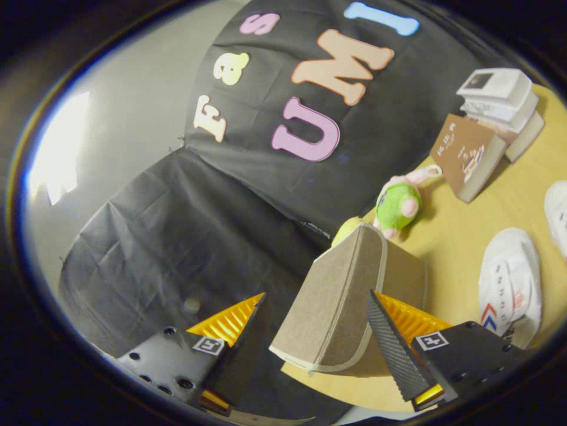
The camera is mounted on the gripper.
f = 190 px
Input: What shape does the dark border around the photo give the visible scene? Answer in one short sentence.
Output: The dark border gives the scene a rounded, oval shape.
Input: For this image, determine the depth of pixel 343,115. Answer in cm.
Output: Around 67.6 cm
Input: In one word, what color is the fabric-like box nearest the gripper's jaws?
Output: Brown
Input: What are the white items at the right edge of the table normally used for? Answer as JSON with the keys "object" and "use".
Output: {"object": "shoes", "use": "wearing on the feet"}
